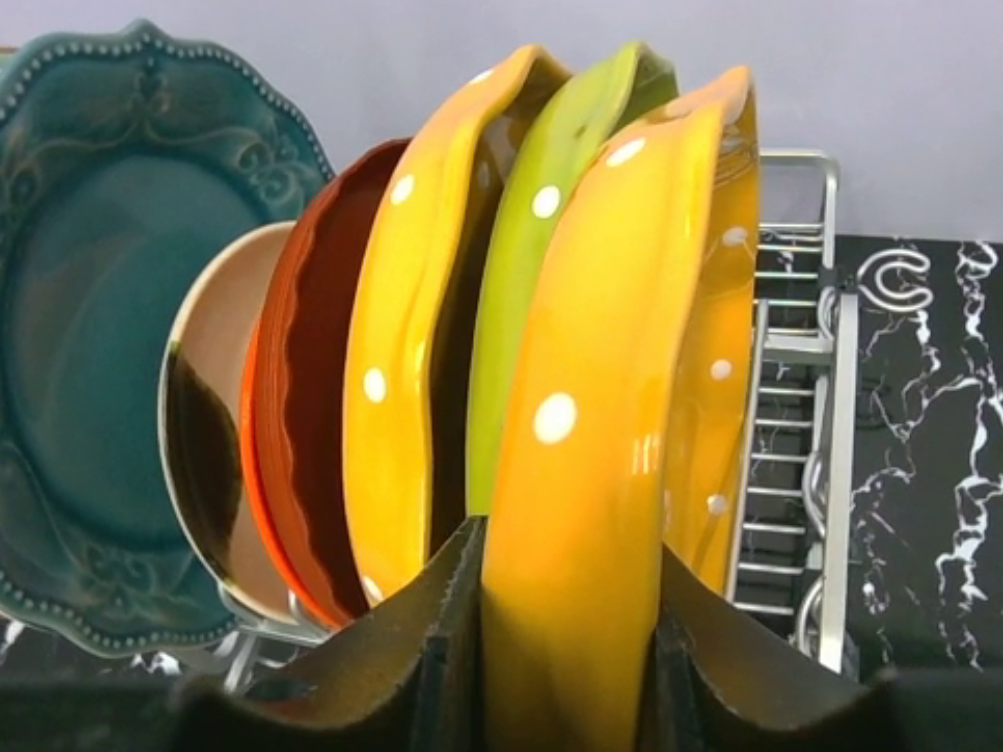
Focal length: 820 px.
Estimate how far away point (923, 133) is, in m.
0.53
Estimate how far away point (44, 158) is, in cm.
21.7
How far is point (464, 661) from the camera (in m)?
0.10
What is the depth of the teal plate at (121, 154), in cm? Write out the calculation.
Actual size ≈ 17.3 cm
Opposite edges: (26, 620), (155, 30)
Size in the image = √((155 - 26)² + (620 - 30)²) = 604 px
Distance = focal length · actual size / size in the image = 820 · 17.3 / 604 = 23.5 cm
